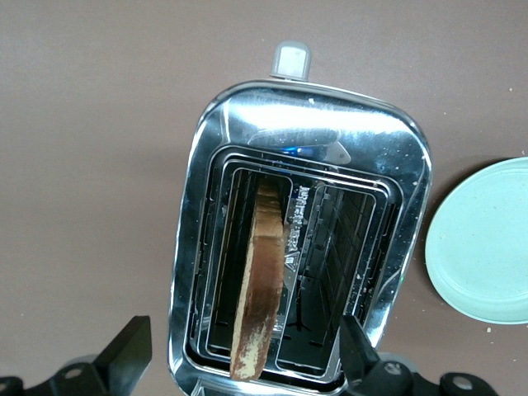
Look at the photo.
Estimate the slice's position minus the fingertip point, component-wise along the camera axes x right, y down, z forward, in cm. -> (0.7, -1.1, 0.2)
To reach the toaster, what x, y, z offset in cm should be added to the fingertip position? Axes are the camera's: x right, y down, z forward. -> (5.6, -8.7, 2.3)
